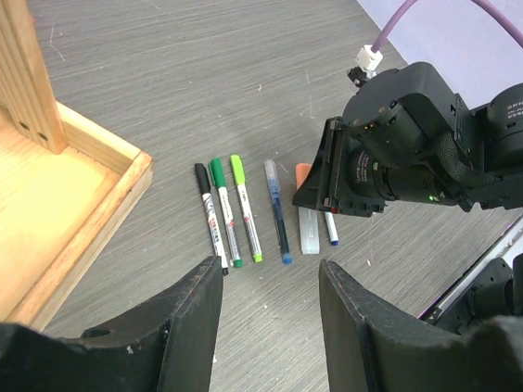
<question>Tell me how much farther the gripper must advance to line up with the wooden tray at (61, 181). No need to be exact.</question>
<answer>20 centimeters</answer>
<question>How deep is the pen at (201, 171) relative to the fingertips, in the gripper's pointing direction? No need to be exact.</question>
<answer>25 centimeters</answer>
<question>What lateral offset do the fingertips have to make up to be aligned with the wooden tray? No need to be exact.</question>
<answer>22 centimeters left</answer>
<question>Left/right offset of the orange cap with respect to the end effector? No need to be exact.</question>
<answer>4 centimeters right</answer>
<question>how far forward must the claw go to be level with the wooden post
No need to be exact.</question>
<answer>19 centimeters</answer>
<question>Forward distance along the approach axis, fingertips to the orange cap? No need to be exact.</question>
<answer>27 centimeters</answer>
